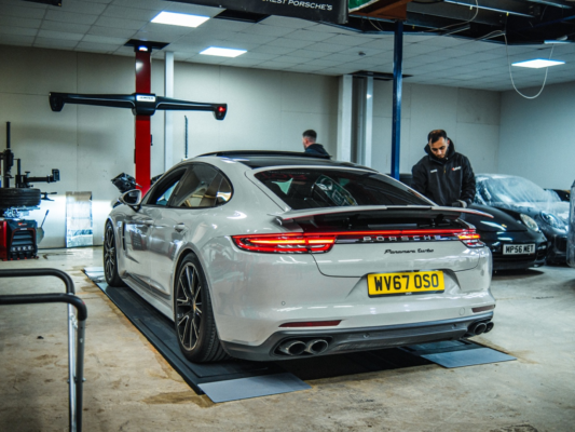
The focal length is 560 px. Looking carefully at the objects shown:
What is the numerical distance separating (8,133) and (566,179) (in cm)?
1209

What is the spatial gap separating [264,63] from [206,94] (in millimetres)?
1353

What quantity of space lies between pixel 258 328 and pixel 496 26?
7.93 m

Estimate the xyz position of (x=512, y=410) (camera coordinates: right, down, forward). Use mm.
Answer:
(1106, 955, 2737)

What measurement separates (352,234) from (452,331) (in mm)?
787

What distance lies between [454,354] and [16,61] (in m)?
9.24

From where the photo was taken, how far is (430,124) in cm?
1415

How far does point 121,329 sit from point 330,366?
1.69 m

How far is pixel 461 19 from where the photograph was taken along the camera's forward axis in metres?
8.17

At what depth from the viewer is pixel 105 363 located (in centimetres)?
340

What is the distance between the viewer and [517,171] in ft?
48.4

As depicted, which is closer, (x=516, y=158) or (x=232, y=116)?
(x=232, y=116)

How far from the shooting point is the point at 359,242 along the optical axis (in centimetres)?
274

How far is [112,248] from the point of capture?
17.8 feet

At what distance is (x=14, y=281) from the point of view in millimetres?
6169

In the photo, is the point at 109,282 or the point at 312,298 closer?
the point at 312,298

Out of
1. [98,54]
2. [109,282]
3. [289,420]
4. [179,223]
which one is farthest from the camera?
[98,54]

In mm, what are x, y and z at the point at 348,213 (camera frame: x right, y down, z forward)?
(300, -13, 2723)

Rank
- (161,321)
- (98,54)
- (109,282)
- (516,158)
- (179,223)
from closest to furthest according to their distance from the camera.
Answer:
(179,223)
(161,321)
(109,282)
(98,54)
(516,158)

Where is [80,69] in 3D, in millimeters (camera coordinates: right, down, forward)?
(-3812, -2691, 10323)

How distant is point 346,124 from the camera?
12.7 m

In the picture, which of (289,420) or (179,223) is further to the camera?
(179,223)

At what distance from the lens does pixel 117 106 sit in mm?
9418
